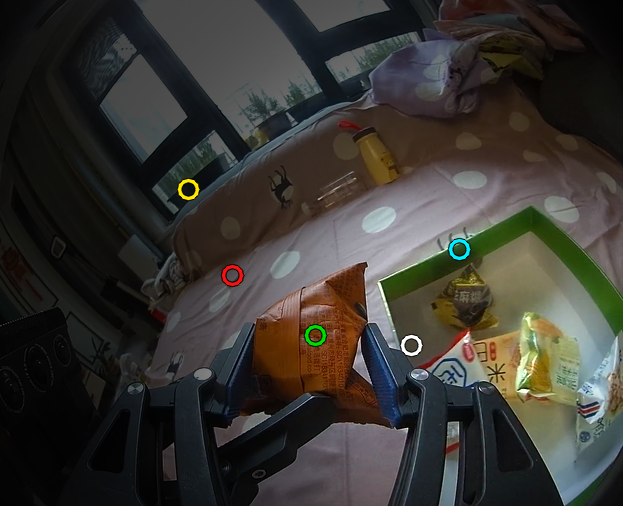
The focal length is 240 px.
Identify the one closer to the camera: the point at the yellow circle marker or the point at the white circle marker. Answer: That's the point at the white circle marker.
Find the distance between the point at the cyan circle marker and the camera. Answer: 202 mm, roughly.
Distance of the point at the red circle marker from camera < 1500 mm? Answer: Yes.
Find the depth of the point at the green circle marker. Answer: It's roughly 94 mm from the lens.
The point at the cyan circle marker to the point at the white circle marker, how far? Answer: 109 mm
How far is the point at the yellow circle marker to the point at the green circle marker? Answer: Straight line: 1487 mm.
